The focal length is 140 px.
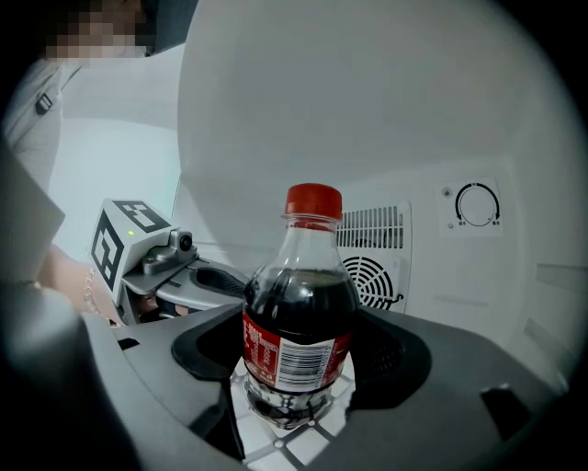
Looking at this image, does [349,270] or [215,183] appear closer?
[349,270]

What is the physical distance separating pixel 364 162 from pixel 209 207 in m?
0.229

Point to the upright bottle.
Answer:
(299,313)

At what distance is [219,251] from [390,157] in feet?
0.884

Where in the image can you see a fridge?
(276, 110)

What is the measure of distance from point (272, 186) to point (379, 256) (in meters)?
0.179

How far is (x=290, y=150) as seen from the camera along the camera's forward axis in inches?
5.85

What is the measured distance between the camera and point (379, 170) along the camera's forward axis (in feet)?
0.445

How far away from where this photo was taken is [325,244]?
0.222 ft

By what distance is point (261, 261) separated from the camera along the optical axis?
0.259 metres

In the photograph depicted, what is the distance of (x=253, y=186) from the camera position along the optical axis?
0.213m

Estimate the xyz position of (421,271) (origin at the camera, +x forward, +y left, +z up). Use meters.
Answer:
(0.101, -0.117, -0.033)

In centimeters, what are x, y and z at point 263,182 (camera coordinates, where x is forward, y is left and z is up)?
(20.5, 4.9, 8.3)

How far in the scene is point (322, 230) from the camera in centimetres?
6.7

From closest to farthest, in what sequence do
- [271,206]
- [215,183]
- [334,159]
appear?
[334,159] < [215,183] < [271,206]

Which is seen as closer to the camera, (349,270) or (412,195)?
(412,195)

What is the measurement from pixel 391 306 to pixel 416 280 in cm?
3.6

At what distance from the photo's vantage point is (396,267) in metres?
0.119

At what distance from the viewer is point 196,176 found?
176mm
